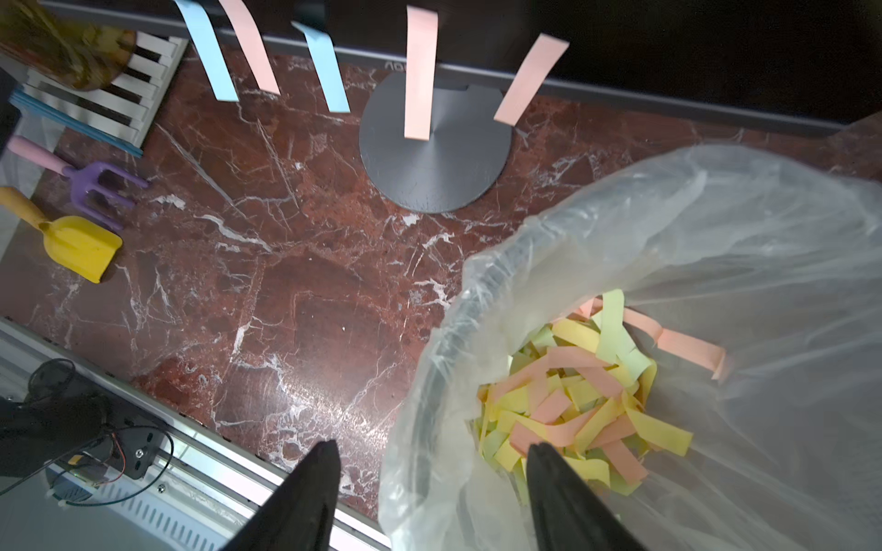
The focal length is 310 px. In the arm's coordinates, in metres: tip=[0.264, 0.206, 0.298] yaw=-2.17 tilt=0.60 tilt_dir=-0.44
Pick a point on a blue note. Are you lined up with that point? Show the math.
Blue note: at (319, 42)
Going straight down, the gripper lands at: (457, 353)
Offset right in the picture ~ -0.095 m
Offset up in the picture ~ 0.227 m
Picture right, in the arm's axes = (cos(yaw), sin(yaw)) = (cos(-2.17), sin(-2.17)) = (-0.564, -0.826)
Picture up, in the arm's axes = (-sin(yaw), cos(yaw)) = (0.826, -0.564)
Move = offset right * picture right + offset up * picture up = -0.095 * (-0.564, -0.826) + 0.227 * (0.826, -0.564) = (0.241, -0.050) m
Target = tip + move = (0.264, 0.206) + (0.241, -0.050) = (0.505, 0.156) m
Distance to move = sqrt(0.241**2 + (-0.050)**2) = 0.246 m
Lined up (within 0.02 m)? 0.246 >= 0.02, so no
